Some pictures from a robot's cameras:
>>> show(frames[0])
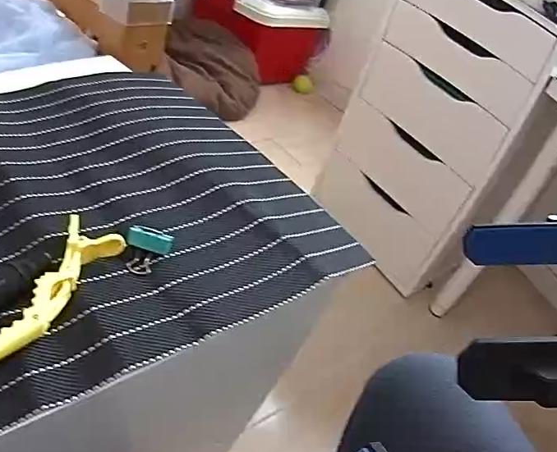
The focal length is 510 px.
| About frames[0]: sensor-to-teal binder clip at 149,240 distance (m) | 0.297 |
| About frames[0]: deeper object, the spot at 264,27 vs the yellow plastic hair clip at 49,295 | spot at 264,27 |
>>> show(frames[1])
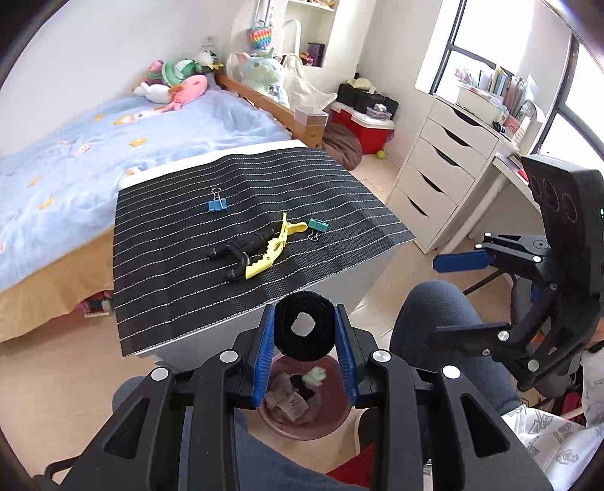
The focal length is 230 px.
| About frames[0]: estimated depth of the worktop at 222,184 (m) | 0.370 |
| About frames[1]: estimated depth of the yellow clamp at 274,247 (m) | 0.265 |
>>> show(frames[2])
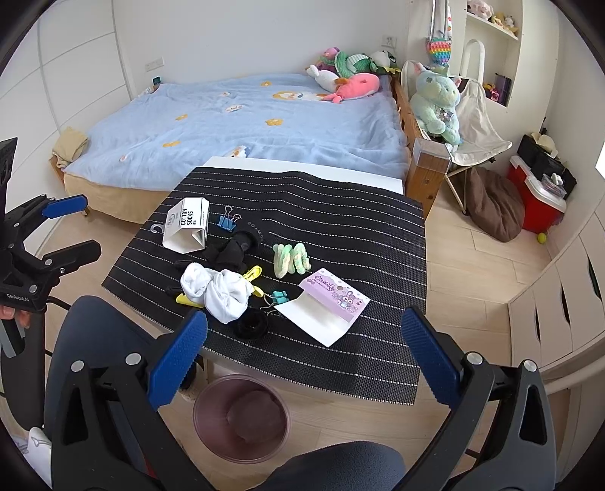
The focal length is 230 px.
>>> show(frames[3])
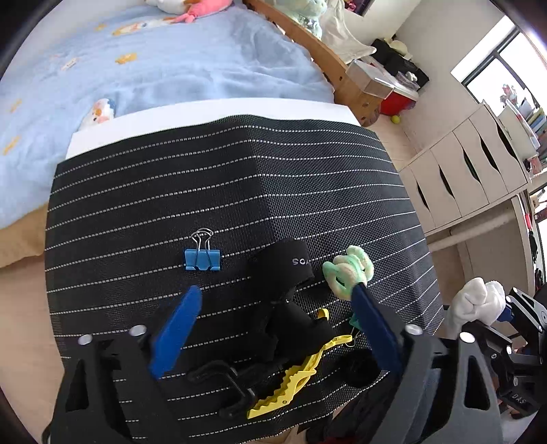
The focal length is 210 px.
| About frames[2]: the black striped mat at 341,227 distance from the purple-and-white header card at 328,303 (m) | 0.123 |
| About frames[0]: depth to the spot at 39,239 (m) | 0.276 |
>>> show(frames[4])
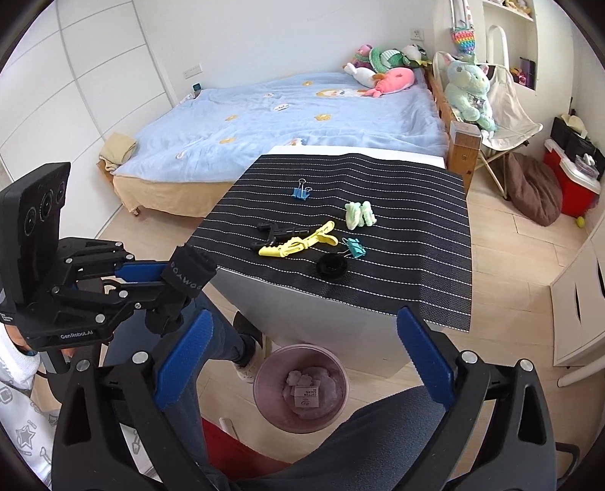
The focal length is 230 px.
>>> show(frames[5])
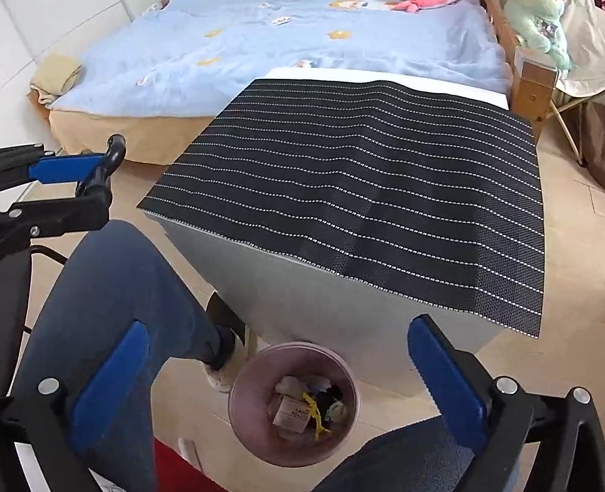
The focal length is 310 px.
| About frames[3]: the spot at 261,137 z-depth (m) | 0.195 |
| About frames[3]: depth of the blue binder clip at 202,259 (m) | 0.143 |
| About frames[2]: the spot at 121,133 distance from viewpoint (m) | 0.878 |
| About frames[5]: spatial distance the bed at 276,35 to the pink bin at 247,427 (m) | 1.005 |
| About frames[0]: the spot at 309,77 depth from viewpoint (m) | 1.840 |
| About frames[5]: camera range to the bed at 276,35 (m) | 0.794 |
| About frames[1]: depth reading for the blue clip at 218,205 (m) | 0.307 |
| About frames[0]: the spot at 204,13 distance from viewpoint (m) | 1.644 |
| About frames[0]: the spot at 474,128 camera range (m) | 0.931 |
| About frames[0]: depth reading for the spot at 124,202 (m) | 0.327 |
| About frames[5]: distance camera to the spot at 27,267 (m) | 0.409 |
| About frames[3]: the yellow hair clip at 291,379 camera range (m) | 0.122 |
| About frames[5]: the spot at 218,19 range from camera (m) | 1.092 |
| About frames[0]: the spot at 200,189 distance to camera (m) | 0.363 |
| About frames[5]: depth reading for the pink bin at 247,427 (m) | 0.472 |
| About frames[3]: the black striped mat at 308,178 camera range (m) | 0.200 |
